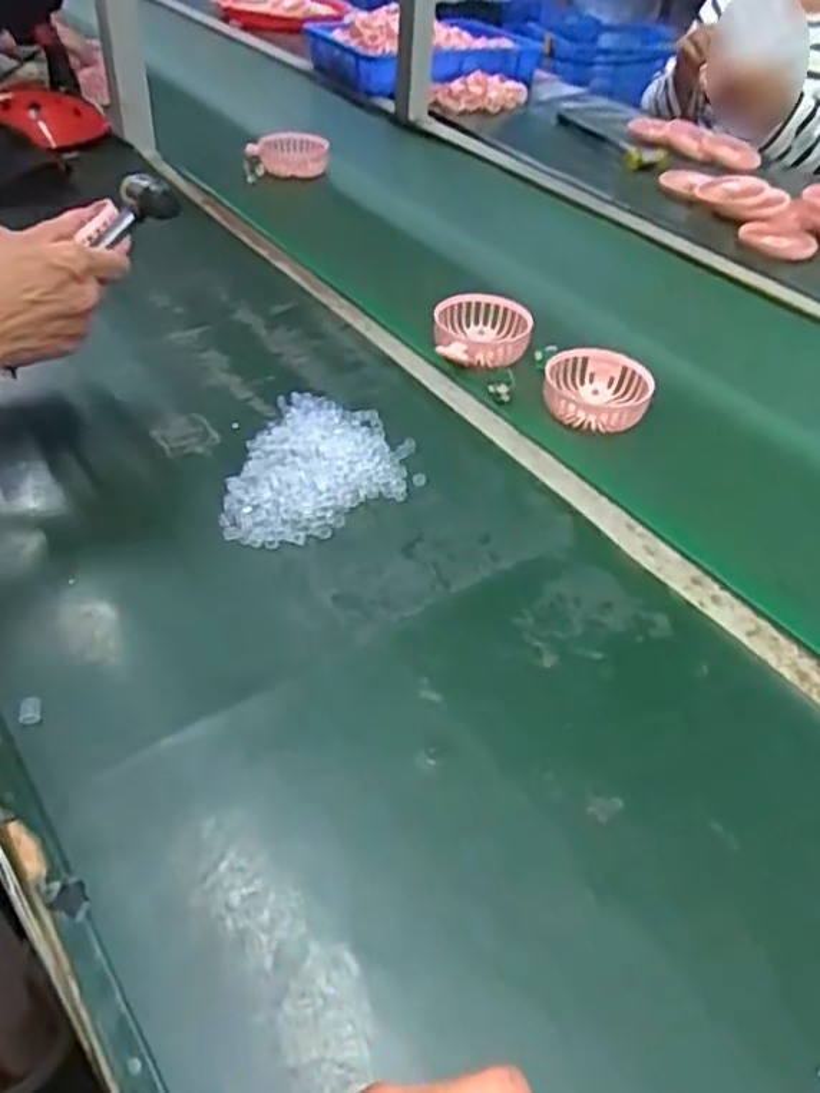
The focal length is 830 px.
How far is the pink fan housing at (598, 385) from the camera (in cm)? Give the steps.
Opposite edges: (542, 390), (655, 390)
Real size ≈ 9.5 cm
Size in pixels = 655 - 542 = 113 px
Depth = focal length × real size / size in pixels = 830 × 9.5 / 113 = 69.8 cm
